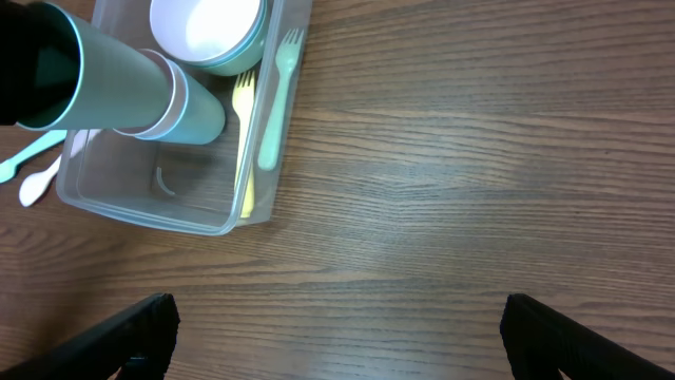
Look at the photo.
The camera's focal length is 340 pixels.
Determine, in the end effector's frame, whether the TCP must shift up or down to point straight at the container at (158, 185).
Move down.
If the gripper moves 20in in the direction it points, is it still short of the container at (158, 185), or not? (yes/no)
no
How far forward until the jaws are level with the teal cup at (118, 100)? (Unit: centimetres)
The teal cup at (118, 100) is 16cm ahead.
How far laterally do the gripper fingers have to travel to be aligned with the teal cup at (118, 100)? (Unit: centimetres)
For the teal cup at (118, 100): 15cm left.
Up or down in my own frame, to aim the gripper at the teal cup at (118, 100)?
The gripper should go up.
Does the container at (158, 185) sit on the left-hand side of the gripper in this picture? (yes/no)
yes
